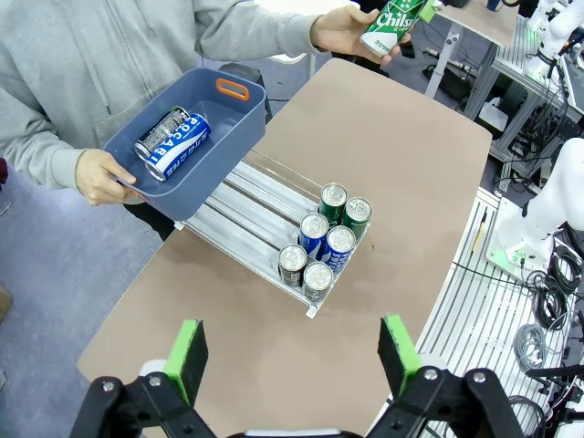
the blue-and-white can located at (339, 246) z-depth (centimetres) = 57.5
the blue bin located at (230, 100) / the black-and-silver can located at (293, 259) distance (centimetres) = 33.2
estimated width of the black-and-silver can located at (293, 259) (centimetres) = 4.5
estimated depth of the blue bin (centimetres) = 61.3
